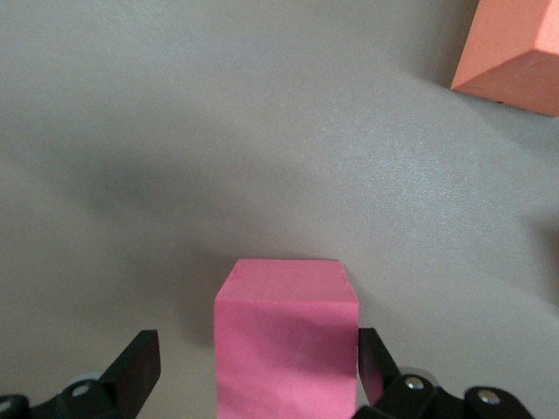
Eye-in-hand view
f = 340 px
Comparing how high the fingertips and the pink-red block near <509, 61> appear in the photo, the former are lower.
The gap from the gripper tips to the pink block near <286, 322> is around 1.5 inches.
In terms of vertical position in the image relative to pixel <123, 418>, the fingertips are further up.
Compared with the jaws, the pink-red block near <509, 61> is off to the right.
